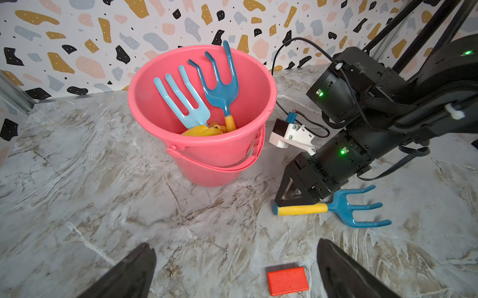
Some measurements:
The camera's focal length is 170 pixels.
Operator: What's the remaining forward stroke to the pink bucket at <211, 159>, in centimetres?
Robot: 13.6 cm
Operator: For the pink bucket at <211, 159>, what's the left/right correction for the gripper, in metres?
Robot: 0.033 m to the left
